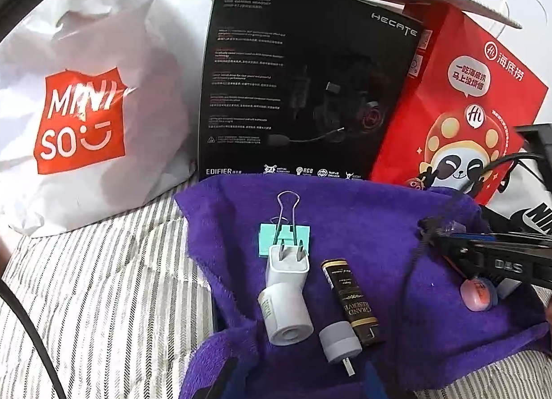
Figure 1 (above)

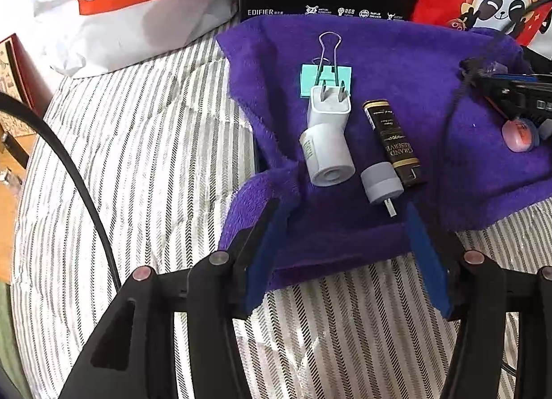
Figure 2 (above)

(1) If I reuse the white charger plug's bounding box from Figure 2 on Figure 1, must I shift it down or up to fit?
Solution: down
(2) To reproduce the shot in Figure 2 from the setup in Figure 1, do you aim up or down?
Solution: down
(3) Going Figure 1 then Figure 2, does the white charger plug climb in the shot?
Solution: yes
